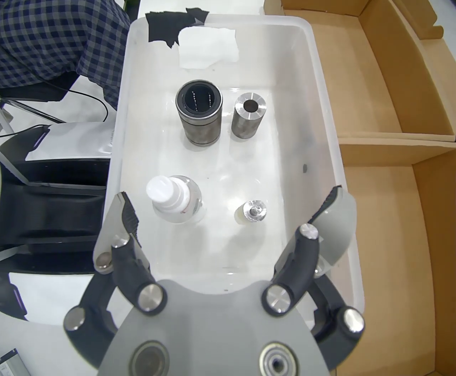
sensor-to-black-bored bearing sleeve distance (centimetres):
18.0
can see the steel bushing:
YES
